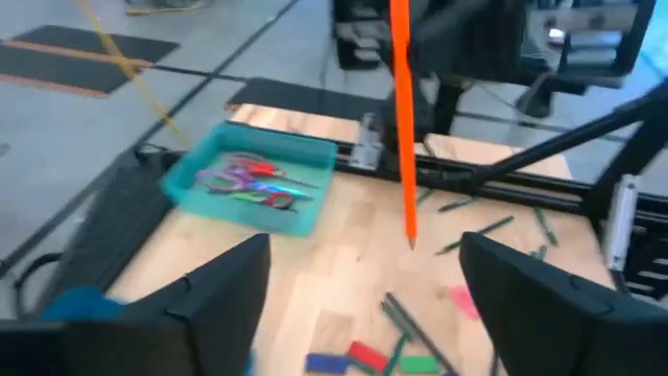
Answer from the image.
Does the orange stick lie left or right of the jaws? -> I'm going with right.
The distance from the gripper fingertips to the red eraser @ <360, 351> is what? -> 14.5 inches, roughly.
